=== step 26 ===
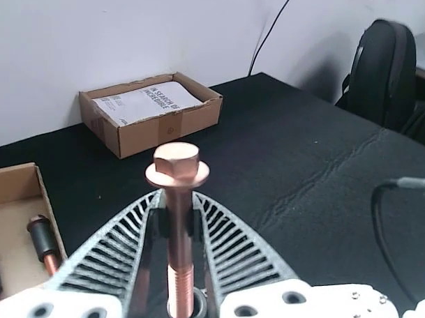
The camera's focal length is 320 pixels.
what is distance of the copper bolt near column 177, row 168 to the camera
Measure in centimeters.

Approx. 11.4 centimetres.

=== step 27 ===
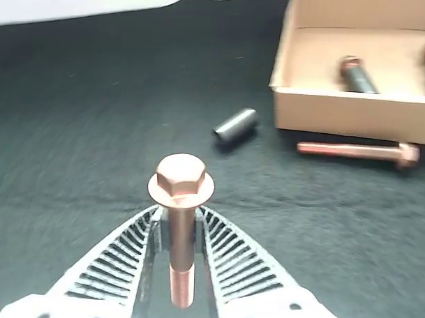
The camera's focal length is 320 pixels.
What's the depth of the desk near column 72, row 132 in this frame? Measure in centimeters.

Approx. 33.1 centimetres.

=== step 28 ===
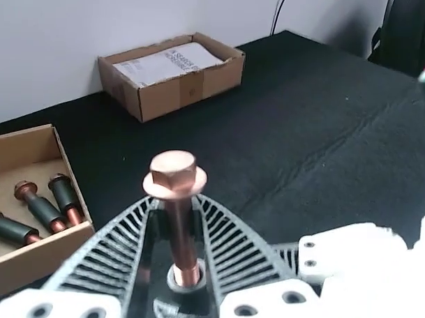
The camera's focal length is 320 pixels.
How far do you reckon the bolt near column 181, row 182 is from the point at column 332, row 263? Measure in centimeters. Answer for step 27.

Approx. 16.3 centimetres.

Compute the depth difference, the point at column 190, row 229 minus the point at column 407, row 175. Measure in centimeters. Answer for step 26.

Approx. -45.0 centimetres.

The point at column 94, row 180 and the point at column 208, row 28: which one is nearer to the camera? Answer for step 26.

The point at column 94, row 180.

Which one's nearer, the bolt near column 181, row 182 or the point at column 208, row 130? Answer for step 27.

The bolt near column 181, row 182.

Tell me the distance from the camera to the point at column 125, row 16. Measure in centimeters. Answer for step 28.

Approx. 45.3 centimetres.

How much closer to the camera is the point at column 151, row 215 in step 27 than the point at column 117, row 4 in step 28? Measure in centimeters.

31.3 centimetres.

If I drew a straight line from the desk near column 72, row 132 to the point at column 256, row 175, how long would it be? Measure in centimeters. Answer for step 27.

Approx. 19.9 centimetres.

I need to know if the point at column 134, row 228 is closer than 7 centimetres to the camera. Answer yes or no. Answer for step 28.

No.

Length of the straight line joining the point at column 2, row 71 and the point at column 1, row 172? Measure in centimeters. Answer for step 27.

Approx. 18.2 centimetres.

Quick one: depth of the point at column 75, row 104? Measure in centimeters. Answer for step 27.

Approx. 35.7 centimetres.

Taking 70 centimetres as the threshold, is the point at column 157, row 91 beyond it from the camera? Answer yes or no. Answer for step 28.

No.

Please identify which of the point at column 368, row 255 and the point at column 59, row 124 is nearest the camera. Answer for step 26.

The point at column 368, row 255.

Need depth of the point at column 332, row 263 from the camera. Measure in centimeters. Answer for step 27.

Approx. 22.2 centimetres.

